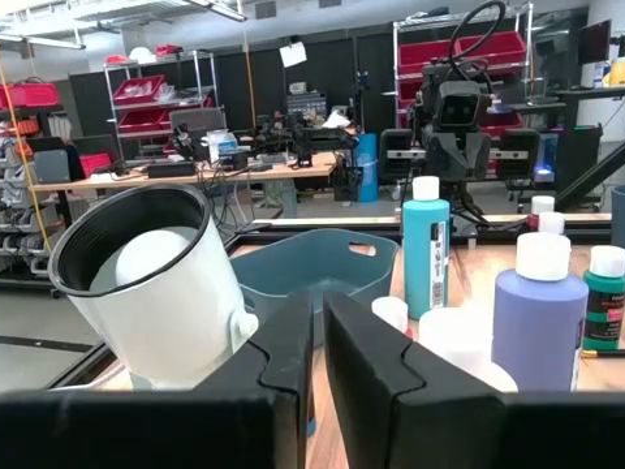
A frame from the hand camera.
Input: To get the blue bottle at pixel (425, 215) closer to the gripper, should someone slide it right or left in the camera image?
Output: left
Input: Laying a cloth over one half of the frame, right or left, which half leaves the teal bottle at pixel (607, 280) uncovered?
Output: left
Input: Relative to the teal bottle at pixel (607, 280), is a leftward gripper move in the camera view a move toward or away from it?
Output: away from
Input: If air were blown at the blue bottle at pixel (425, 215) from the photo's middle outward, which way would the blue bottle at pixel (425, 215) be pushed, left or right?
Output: right
